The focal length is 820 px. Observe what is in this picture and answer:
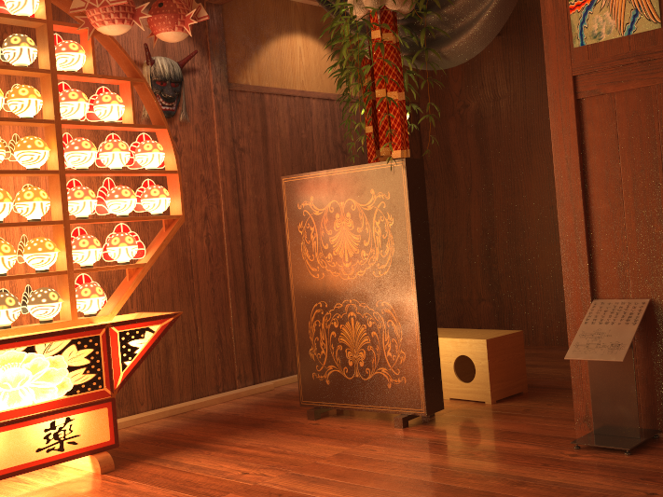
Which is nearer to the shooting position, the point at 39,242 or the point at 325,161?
the point at 39,242

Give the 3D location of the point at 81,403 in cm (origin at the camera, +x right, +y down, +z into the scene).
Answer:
(-105, 65, 361)

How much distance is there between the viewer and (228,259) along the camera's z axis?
5114mm

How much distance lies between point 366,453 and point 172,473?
0.80 meters

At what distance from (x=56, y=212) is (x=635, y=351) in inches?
101

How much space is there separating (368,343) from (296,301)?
1.64ft

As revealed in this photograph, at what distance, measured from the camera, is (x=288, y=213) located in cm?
429

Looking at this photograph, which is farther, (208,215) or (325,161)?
(325,161)

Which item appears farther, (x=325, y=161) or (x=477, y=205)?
(x=477, y=205)

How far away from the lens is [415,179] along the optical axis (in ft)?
12.6

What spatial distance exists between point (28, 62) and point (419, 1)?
5.98ft

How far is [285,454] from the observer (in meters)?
3.58

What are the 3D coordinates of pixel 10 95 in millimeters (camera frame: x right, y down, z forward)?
(-1358, -652, 3628)

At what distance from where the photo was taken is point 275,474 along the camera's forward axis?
130 inches

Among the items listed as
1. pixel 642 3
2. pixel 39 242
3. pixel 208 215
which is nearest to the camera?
pixel 642 3

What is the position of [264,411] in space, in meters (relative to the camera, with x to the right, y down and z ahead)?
(-0.36, 0.88, 4.54)

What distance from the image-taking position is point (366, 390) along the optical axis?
4.03 metres

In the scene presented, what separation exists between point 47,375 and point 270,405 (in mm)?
1494

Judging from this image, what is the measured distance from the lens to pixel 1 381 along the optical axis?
11.1ft

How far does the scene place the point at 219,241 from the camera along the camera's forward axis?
5088mm

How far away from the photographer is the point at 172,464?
3615 millimetres

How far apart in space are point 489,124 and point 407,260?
2583mm

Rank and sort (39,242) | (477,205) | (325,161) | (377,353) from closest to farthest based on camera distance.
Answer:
(39,242) < (377,353) < (325,161) < (477,205)
